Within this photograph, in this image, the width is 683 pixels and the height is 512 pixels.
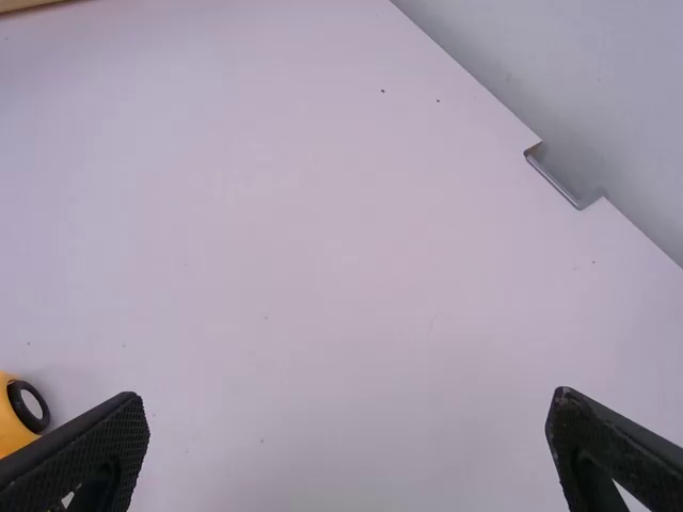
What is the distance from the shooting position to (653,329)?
27.7 centimetres

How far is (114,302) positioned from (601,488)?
0.240 m

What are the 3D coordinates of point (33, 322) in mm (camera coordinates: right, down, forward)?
(-169, 34, 227)

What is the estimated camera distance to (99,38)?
1.105ft

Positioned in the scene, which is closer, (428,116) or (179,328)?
(179,328)

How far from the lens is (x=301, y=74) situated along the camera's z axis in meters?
0.348

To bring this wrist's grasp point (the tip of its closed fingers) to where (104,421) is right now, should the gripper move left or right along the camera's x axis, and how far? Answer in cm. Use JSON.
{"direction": "left", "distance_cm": 4.6}

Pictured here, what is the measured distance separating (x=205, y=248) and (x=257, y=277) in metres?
0.039

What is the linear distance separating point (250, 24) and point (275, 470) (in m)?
0.359

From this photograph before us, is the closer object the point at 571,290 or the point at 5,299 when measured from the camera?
the point at 5,299

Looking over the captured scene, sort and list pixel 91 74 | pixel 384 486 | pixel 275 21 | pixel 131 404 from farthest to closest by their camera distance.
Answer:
1. pixel 275 21
2. pixel 91 74
3. pixel 384 486
4. pixel 131 404

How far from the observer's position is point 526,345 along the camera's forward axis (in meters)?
0.258

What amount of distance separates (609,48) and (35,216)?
40.4 cm

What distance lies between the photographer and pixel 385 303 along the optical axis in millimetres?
259

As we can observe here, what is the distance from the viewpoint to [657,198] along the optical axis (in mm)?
316

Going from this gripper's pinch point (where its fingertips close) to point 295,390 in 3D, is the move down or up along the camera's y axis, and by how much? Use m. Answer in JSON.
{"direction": "down", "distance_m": 0.036}

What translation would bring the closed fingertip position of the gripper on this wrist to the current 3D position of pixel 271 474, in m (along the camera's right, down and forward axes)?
(-0.036, 0.071, 0.112)

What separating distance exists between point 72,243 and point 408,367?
214mm

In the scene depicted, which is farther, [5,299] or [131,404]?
[5,299]

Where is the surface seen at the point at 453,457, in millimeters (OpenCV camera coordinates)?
(59, 105, 222)

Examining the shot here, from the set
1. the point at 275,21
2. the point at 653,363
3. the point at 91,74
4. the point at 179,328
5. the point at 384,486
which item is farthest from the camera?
the point at 275,21

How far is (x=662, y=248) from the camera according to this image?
327 millimetres

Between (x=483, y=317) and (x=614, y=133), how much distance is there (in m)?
0.190

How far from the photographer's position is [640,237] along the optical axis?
1.032ft

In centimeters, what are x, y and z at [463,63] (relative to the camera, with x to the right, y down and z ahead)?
(11.8, -19.2, 40.5)

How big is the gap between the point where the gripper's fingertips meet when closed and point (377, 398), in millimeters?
144

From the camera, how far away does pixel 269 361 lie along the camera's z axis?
0.234 m
